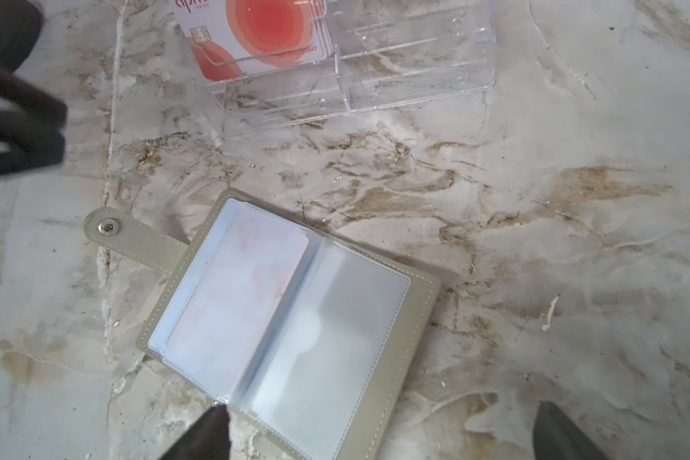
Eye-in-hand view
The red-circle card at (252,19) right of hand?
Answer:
No
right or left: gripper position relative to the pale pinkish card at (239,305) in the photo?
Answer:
Right
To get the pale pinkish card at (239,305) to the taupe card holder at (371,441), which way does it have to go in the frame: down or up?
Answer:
Down
